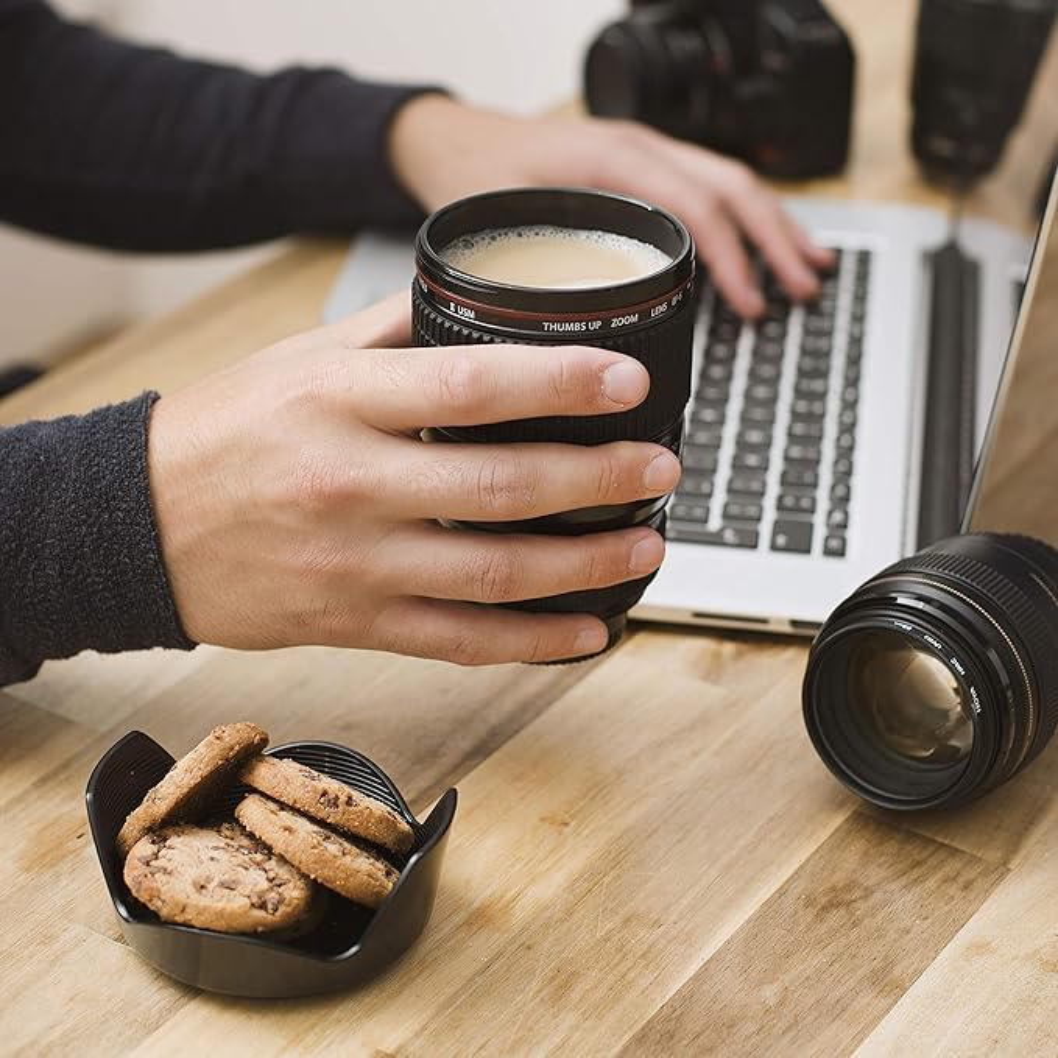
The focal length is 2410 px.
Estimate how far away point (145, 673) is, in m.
0.857
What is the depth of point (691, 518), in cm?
90.5
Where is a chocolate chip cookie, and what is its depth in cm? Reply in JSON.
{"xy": [217, 879], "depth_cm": 70.0}
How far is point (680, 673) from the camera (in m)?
0.859
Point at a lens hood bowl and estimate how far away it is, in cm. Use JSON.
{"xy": [262, 955], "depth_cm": 69.5}
